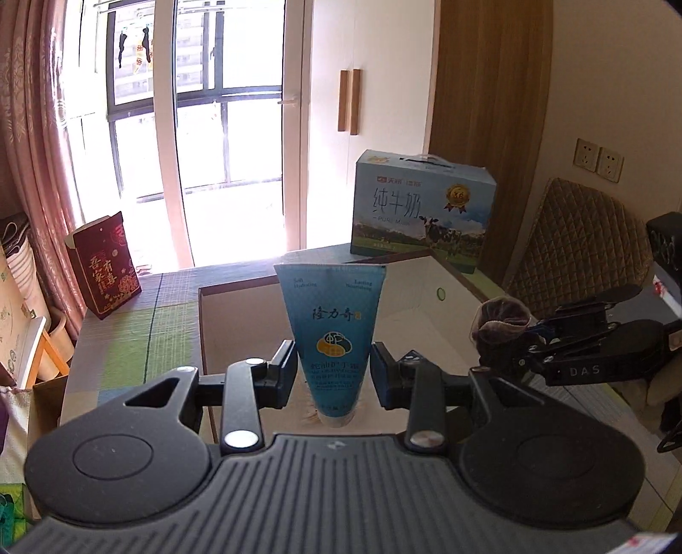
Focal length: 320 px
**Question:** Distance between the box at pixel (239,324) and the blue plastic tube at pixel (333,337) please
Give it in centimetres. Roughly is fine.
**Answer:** Approx. 31 cm

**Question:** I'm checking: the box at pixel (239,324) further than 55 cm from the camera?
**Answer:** No

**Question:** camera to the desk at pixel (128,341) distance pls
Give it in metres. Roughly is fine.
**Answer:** Approx. 0.42 m

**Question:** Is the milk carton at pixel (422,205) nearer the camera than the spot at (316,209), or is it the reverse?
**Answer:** The milk carton at pixel (422,205)

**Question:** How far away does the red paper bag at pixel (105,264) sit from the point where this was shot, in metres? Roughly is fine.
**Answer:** Approx. 0.42 m

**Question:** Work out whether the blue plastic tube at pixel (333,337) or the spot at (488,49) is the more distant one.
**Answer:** The spot at (488,49)

